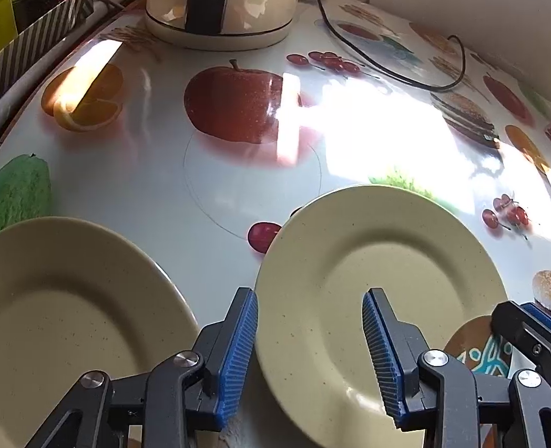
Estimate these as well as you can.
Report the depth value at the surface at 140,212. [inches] 6.1 inches.
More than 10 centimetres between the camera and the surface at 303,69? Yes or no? Yes.
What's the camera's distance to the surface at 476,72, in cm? 34.5 centimetres.
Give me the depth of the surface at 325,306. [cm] 14.4 centimetres.
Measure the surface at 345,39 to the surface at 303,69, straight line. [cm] 7.5 centimetres.
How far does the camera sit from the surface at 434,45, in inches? 13.8 inches.
